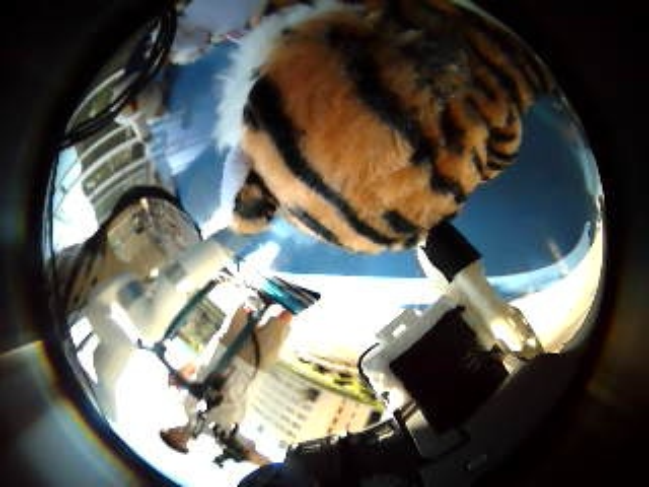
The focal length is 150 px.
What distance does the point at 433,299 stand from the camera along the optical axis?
125 mm

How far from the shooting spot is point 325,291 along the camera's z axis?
0.20 meters

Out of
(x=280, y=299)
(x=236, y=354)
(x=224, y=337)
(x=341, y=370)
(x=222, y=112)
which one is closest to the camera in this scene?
(x=222, y=112)

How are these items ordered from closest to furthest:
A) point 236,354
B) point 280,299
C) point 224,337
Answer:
point 280,299 < point 236,354 < point 224,337

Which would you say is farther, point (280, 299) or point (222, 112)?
point (280, 299)

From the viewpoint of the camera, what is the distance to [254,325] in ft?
2.43

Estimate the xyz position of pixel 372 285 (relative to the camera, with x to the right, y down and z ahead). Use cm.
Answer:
(5.0, 4.7, 15.0)

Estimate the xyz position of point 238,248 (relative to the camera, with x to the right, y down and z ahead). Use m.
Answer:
(-0.145, 0.016, 0.243)

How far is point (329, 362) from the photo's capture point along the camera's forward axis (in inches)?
164.71

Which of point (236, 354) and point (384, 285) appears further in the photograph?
point (236, 354)

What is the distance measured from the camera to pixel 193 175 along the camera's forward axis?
0.18 meters

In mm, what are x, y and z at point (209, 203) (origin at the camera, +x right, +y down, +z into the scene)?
(-176, -55, 202)

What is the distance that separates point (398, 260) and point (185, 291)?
0.41 meters

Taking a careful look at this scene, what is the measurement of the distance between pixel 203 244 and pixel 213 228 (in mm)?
133

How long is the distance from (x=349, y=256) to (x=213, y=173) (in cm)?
18.7

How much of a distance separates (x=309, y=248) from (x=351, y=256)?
45mm

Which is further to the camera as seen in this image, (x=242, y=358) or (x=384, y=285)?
(x=242, y=358)

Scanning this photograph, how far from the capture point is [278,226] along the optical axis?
0.526 feet

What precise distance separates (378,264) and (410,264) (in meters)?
0.03

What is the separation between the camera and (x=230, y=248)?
262 millimetres

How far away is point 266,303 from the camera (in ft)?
2.22

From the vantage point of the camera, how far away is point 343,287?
0.17 metres

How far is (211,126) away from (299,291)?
325mm
